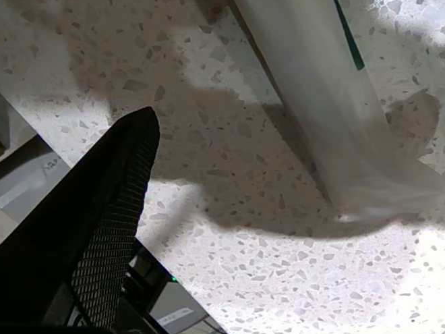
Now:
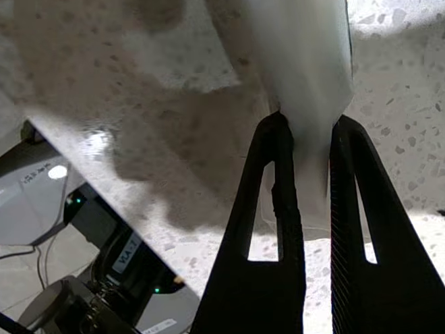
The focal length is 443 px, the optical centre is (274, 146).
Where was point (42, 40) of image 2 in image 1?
[3, 8]
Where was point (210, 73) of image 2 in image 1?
[170, 43]
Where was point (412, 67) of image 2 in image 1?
[383, 38]
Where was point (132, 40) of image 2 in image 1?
[91, 8]
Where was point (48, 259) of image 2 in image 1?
hidden
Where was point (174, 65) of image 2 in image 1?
[135, 35]
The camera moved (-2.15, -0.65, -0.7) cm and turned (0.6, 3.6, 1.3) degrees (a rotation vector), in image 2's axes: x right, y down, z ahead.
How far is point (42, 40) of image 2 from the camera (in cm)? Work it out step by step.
Match in image 1: (3, 8)
Lens distortion: small
With the camera's turn undone = (3, 8) rotated by (-0.6, -3.6, -1.3) degrees = (-39, 14)
Shift in x = -39 − 42 = -81 px
Pixels from centre = -39 − 274 = -313 px
Depth = (focal length × move right − pixels from centre × move ahead) ÷ shift = (443 × (-2.15) − (-313) × (-0.7)) ÷ (-81) = (-952.45 − 219.1) ÷ (-81) = -1171.55 ÷ (-81) = 14.5 cm
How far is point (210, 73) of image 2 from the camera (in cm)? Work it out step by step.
Match in image 1: (170, 43)
Lens distortion: small
With the camera's turn undone = (170, 43) rotated by (-0.6, -3.6, -1.3) degrees = (138, 49)
Shift in x = 138 − 210 = -72 px
Pixels from centre = 138 − 274 = -136 px
Depth = (focal length × move right − pixels from centre × move ahead) ÷ shift = (443 × (-2.15) − (-136) × (-0.7)) ÷ (-72) = (-952.45 − 95.2) ÷ (-72) = -1047.65 ÷ (-72) = 14.6 cm
